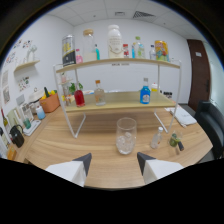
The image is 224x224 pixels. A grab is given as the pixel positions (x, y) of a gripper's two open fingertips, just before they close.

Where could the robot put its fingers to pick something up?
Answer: [[151, 135], [165, 135]]

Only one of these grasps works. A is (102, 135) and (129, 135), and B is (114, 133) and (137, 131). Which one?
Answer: B

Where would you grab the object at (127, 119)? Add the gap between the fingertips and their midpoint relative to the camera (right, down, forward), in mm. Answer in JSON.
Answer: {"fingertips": [[113, 130], [138, 131]], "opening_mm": 83, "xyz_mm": [46, 59, 276]}

